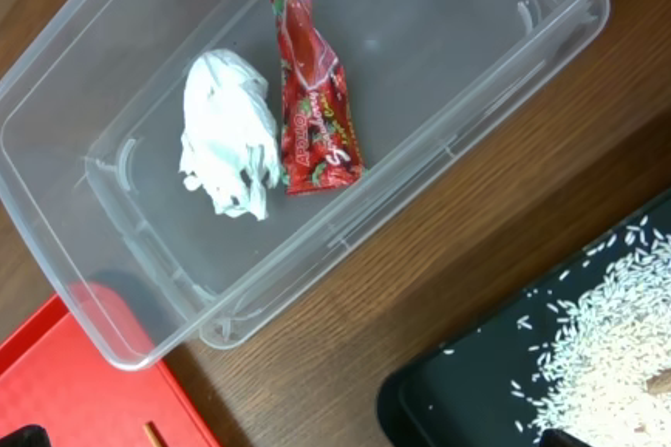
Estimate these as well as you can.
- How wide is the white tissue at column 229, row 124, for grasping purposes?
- 6.0 cm.
